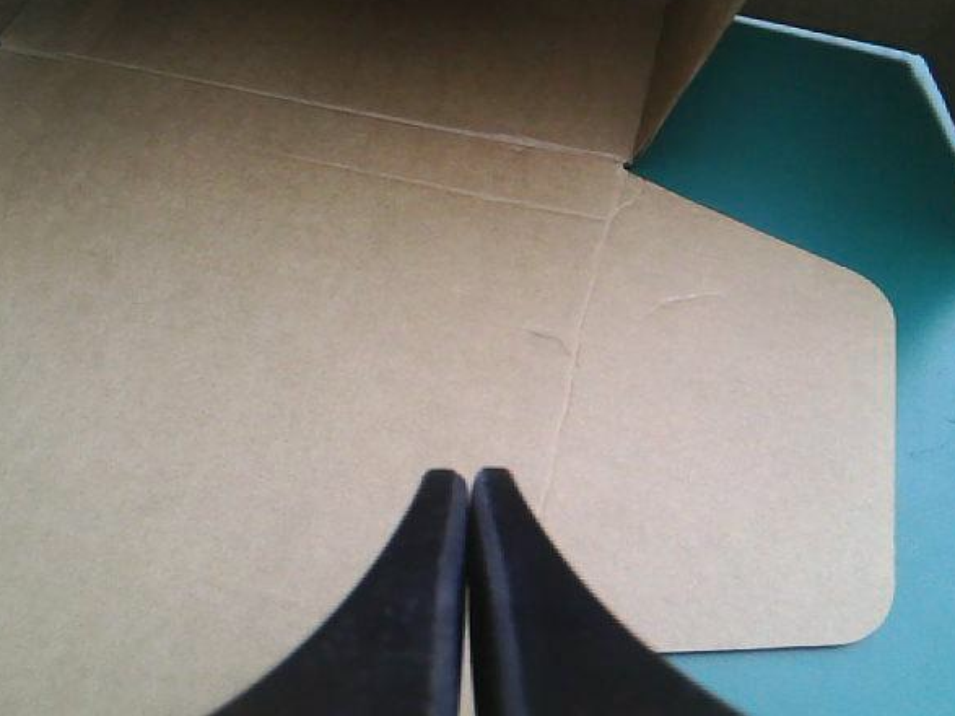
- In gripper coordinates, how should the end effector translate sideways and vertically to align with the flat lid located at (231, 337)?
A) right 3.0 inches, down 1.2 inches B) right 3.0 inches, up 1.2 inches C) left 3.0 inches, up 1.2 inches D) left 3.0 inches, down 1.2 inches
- D
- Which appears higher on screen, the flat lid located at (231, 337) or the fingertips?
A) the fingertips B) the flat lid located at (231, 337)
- B
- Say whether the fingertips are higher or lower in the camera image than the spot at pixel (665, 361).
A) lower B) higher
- A
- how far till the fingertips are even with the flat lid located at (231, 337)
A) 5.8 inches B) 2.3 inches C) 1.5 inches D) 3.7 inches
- A
